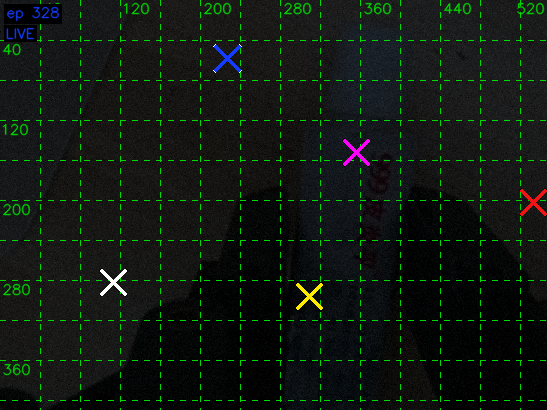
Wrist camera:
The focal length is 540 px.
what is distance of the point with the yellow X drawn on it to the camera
About 89 mm
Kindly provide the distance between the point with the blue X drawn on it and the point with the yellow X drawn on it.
About 56 mm
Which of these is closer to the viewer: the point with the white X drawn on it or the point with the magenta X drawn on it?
The point with the magenta X drawn on it
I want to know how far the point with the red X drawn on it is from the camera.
About 112 mm
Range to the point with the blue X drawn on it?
About 116 mm
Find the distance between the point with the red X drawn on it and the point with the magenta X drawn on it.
About 51 mm
